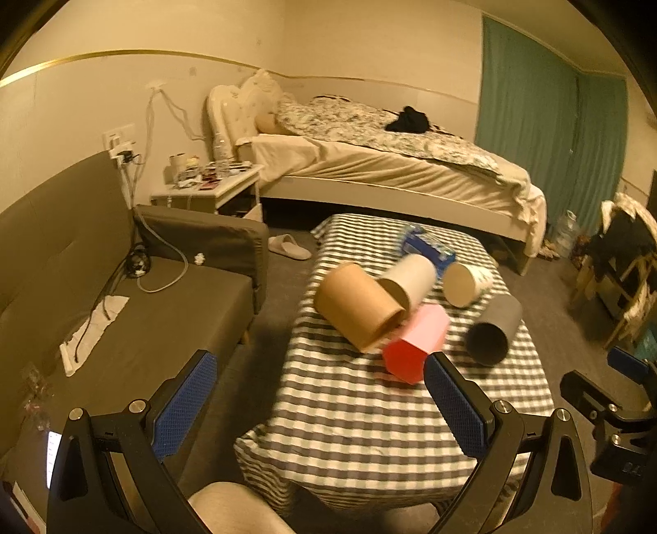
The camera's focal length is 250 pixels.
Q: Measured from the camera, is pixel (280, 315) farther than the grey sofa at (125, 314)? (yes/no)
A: yes
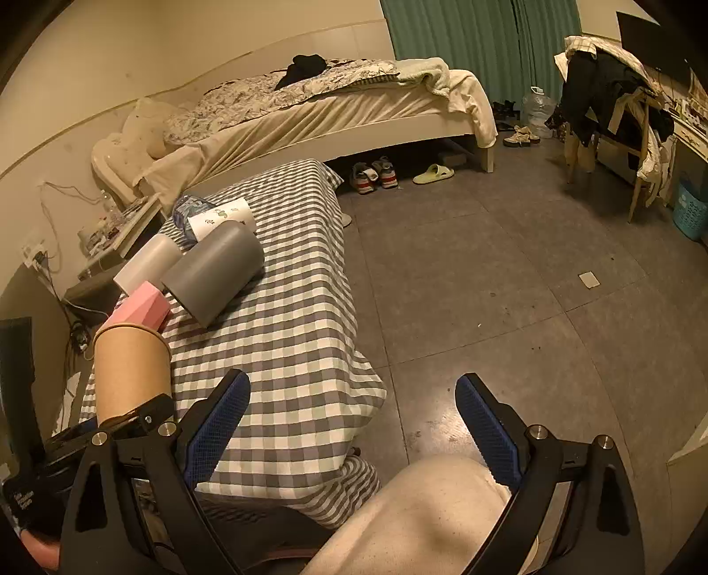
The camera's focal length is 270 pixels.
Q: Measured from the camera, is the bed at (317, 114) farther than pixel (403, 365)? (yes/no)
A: yes
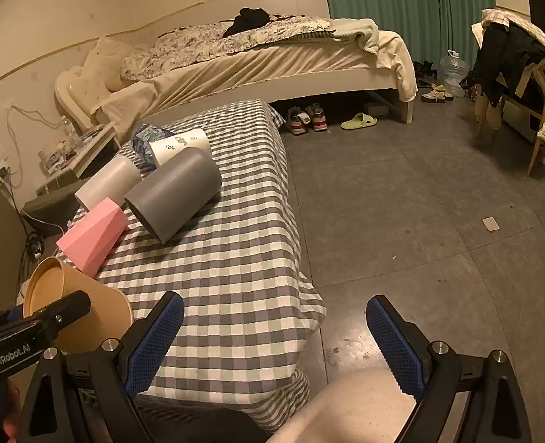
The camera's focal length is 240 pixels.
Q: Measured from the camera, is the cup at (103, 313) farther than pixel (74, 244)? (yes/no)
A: no
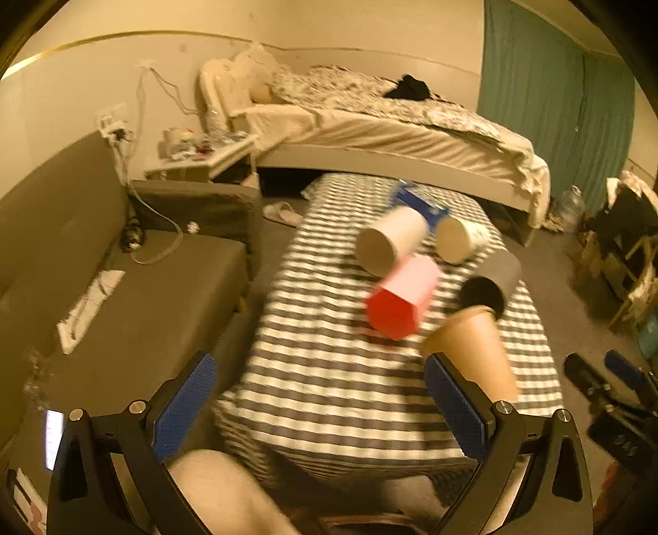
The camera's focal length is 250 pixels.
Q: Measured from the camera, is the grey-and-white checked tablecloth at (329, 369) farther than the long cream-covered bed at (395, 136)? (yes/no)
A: no
